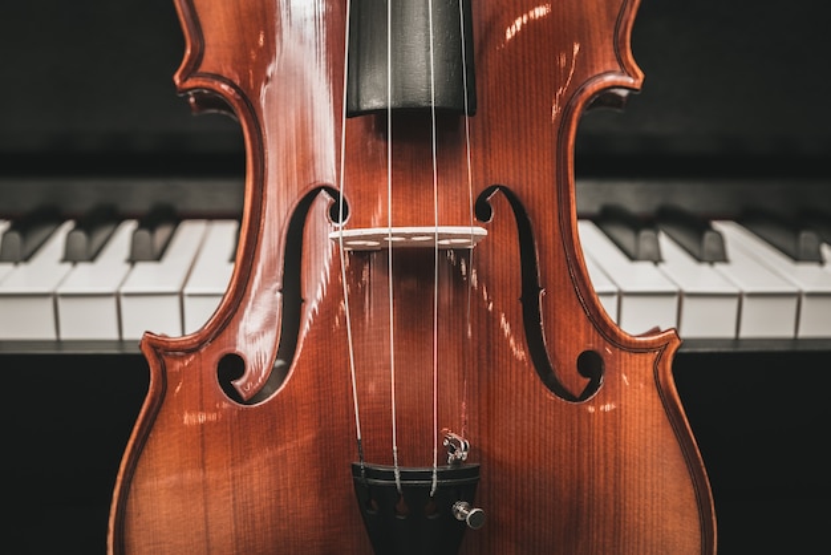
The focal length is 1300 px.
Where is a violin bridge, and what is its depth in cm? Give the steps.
Location: (409, 237)
Endpoints: (329, 238), (486, 235)
Size in pixels = √((486 - 329)² + (238 - 235)²) = 157 px
Physical size ≈ 4.3 cm
Depth = focal length · physical size / size in pixels = 1300 · 4.3 / 157 = 35.6 cm
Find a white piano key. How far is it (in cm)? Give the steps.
Location: (159, 286)
Endpoints: (130, 339), (197, 221)
Size in pixels = √((197 - 130)² + (339 - 221)²) = 136 px
Physical size ≈ 4.6 cm
Depth = focal length · physical size / size in pixels = 1300 · 4.6 / 136 = 44.0 cm
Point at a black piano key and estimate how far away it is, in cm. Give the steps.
Location: (783, 234)
Endpoints: (744, 214), (821, 254)
Size in pixels = √((821 - 744)² + (254 - 214)²) = 87 px
Physical size ≈ 3.2 cm
Depth = focal length · physical size / size in pixels = 1300 · 3.2 / 87 = 47.8 cm
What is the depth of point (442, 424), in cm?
36.8
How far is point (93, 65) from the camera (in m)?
0.486
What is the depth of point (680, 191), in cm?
50.1
